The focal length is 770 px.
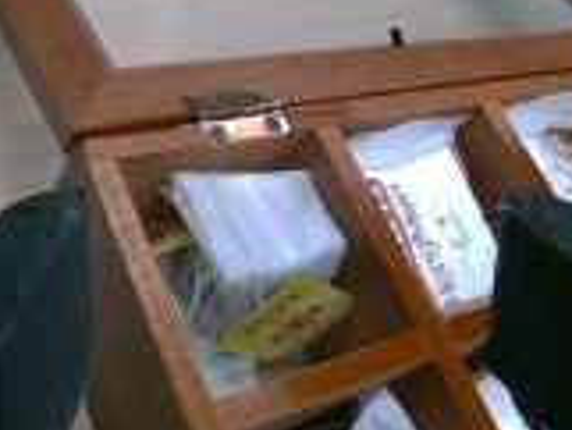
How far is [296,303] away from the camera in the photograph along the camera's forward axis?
0.18m

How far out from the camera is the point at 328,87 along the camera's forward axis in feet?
0.69

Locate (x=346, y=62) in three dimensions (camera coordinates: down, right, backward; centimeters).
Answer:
(-4.4, 1.7, -22.2)

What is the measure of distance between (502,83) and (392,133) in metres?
0.05

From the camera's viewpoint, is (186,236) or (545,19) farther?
(545,19)

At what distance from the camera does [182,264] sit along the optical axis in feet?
0.59

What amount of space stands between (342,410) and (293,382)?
0.02 meters

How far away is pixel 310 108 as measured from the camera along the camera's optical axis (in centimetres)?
20.1

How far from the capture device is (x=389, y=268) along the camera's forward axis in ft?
0.61

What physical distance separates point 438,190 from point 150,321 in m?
0.11

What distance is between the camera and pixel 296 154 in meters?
0.20

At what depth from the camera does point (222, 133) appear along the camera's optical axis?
7.19 inches

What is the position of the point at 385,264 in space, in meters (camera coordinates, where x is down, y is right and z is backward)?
(0.012, 0.023, -0.185)

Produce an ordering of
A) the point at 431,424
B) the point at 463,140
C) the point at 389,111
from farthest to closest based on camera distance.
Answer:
the point at 463,140 > the point at 389,111 > the point at 431,424

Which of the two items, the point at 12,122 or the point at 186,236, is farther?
the point at 12,122

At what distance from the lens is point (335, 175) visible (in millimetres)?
193

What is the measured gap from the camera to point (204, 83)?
0.19 meters

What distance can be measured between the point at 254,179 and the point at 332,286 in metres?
0.03

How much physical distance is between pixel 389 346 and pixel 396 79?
8.7cm

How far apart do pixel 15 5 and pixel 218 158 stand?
0.06m

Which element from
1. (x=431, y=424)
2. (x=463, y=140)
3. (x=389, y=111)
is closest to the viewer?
(x=431, y=424)

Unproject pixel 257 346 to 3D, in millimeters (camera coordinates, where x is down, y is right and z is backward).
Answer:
(32, -7, -188)
